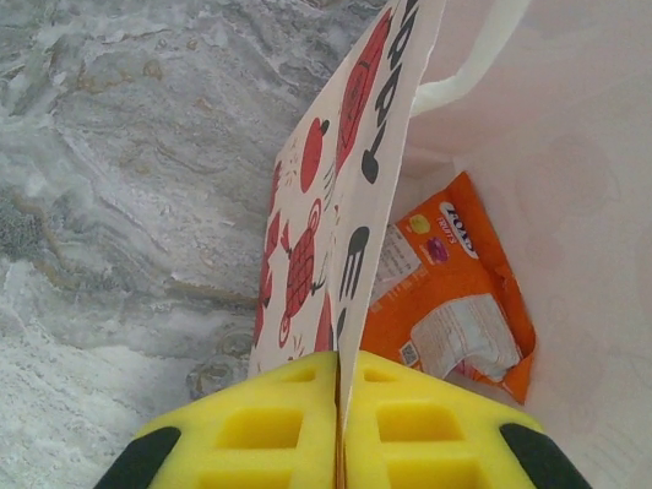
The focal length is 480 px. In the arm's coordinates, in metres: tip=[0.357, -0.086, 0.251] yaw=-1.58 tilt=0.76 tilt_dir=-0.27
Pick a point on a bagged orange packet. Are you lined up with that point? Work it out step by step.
Bagged orange packet: pixel (452, 307)
Where the gripper would land if lowered vertically: (252, 347)
Offset right in the image ≈ 0.103 m
Offset up in the image ≈ 0.023 m
Image right, in the arm's axes = (cos(yaw), sin(yaw)) = (cos(-1.58), sin(-1.58)) = (-0.009, -1.000)
Image up, in the arm's axes = (-sin(yaw), cos(yaw)) = (1.000, -0.009)
Move = offset right × image right + offset up × image up = 0.103 × (-0.009, -1.000) + 0.023 × (1.000, -0.009) = (0.022, -0.103) m
Goal = tip + move = (0.357, -0.086) + (0.022, -0.103) = (0.379, -0.189) m
Distance to move = √(0.022² + (-0.103)²) = 0.105 m
Lined up (within 0.02 m)? 0.105 ≥ 0.02, so no
